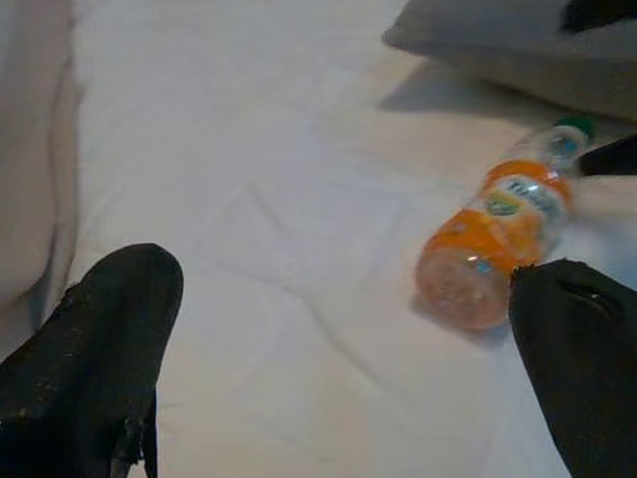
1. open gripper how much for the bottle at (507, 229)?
Around 5.0 centimetres.
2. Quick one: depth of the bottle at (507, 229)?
Around 27.0 centimetres.
